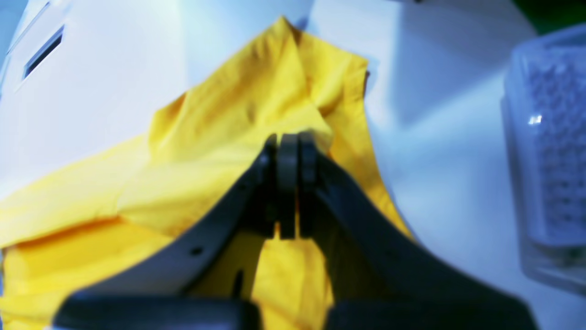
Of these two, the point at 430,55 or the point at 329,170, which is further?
the point at 430,55

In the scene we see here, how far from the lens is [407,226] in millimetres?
194

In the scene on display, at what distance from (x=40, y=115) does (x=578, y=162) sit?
2.289 feet

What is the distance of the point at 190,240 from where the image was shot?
0.064 metres

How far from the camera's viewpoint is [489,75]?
0.195 meters

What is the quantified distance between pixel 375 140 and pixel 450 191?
0.226ft

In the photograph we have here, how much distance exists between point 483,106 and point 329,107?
120 millimetres

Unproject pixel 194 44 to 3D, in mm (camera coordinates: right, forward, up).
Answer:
(-130, 329, 159)

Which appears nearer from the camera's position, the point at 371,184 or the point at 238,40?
the point at 371,184

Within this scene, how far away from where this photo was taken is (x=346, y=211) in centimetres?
7.3

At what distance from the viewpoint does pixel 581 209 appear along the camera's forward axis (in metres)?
0.149

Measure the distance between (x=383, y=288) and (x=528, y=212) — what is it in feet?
0.587

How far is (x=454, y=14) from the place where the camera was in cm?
21.3

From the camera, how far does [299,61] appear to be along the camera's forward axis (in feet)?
0.817

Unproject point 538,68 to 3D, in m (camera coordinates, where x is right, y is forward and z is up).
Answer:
(0.170, 0.171, 0.067)

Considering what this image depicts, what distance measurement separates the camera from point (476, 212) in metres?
0.181

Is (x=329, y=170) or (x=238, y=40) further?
(x=238, y=40)

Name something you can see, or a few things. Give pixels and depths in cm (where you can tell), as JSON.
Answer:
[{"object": "yellow t-shirt", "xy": [220, 119]}, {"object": "white worktop", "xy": [435, 161], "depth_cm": 19.7}]
